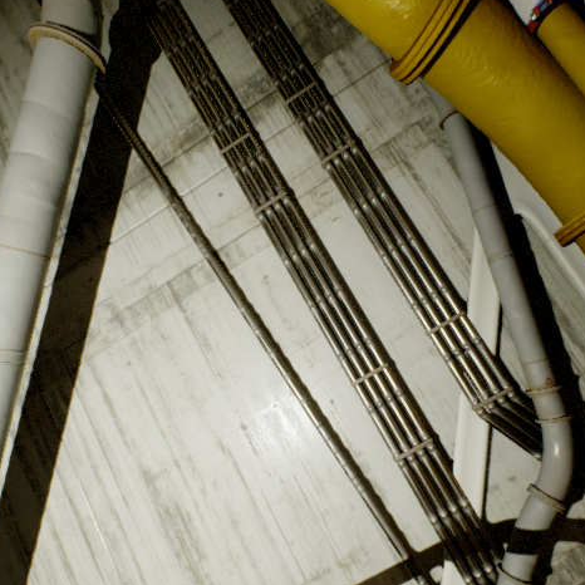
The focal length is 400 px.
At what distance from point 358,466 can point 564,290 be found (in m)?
2.71

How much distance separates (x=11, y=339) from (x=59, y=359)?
126 centimetres

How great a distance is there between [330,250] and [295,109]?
1.63 m

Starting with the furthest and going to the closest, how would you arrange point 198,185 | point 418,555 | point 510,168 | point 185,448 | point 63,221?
point 63,221 > point 198,185 > point 185,448 > point 510,168 > point 418,555

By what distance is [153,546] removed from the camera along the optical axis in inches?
172

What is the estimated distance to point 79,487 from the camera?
474 centimetres

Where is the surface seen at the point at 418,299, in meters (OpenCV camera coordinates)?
(1.29, 0.08, 3.98)

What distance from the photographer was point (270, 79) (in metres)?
4.87

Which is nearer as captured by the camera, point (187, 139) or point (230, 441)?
point (230, 441)

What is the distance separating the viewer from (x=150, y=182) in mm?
5206

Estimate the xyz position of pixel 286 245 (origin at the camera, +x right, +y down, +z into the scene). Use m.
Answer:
(-0.04, -0.49, 4.43)

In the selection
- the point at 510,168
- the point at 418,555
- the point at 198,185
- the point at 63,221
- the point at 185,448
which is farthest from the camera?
the point at 63,221

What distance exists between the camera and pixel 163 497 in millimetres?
4448

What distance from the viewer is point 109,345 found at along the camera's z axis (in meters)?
4.96

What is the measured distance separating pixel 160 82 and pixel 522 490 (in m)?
6.17

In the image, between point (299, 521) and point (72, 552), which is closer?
point (299, 521)

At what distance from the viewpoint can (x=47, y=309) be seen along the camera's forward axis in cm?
528

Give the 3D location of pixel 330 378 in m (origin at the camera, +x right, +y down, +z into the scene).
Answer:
(0.42, 0.92, 4.19)

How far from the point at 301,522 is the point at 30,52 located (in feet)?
22.7

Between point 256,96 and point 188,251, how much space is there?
200 cm

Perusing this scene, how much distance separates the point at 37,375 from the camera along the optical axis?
5156 millimetres

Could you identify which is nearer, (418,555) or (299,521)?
(418,555)

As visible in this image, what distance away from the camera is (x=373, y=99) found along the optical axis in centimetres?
462
